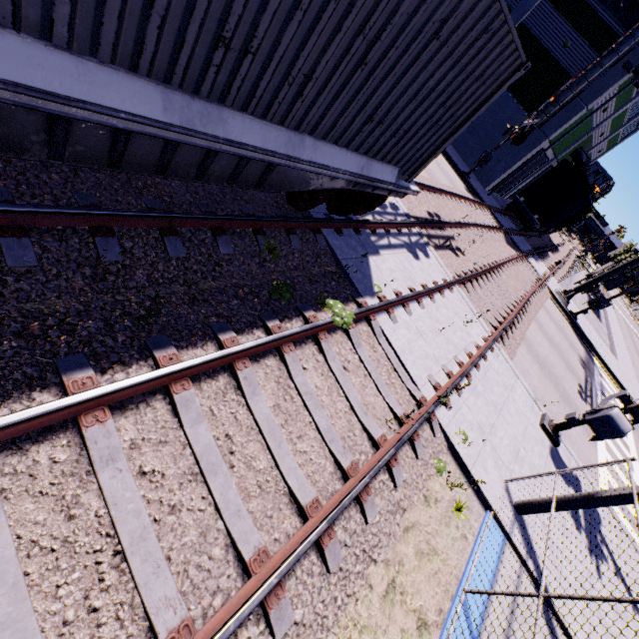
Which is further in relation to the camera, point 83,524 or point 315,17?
point 315,17

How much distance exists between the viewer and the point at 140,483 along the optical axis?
2773mm

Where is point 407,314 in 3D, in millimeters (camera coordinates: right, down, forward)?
(1989, -124, 7191)

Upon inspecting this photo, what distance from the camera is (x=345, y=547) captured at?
365cm

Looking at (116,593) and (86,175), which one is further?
(86,175)

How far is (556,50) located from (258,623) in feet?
109

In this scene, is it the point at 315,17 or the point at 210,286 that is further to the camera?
the point at 210,286

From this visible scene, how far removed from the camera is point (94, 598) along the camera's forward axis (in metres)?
2.28

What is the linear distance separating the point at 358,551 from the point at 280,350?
8.42 ft

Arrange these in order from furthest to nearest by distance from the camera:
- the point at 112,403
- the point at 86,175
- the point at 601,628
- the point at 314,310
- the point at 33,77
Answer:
1. the point at 601,628
2. the point at 314,310
3. the point at 86,175
4. the point at 112,403
5. the point at 33,77

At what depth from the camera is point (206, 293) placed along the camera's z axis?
4.28 m

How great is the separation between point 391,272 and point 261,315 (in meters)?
4.32

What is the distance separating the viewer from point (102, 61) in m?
2.45

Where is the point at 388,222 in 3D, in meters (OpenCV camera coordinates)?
(1.90, -2.67, 8.76)

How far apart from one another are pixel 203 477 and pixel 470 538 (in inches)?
176

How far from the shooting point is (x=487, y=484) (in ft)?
19.1

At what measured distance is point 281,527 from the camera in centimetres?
328

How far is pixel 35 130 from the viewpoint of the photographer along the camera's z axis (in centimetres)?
257

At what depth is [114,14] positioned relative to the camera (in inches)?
89.2

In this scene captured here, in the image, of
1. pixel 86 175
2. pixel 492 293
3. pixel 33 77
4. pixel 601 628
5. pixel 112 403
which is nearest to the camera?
pixel 33 77

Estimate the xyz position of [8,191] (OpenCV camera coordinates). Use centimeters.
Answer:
(-317, -131, 325)

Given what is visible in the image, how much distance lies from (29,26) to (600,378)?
80.5 ft

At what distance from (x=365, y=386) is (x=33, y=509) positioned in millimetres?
4056
